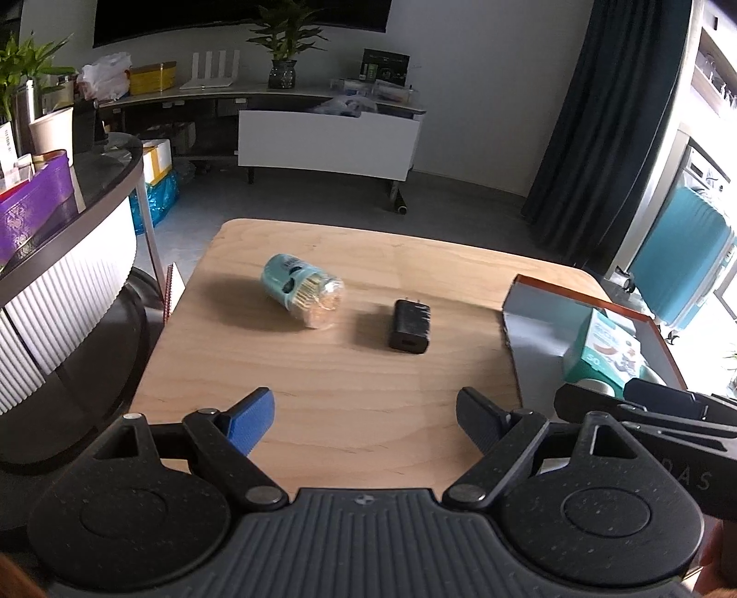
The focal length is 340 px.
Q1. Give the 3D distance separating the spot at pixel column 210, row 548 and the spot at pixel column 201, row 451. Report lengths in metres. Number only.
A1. 0.036

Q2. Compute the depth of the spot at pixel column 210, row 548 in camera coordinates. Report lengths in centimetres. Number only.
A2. 4.2

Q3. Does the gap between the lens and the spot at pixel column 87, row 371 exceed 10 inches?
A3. yes

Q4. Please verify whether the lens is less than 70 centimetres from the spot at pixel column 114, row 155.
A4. yes

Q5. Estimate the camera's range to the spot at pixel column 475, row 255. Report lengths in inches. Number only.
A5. 17.3

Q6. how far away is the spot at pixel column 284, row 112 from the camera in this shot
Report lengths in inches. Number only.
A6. 36.4

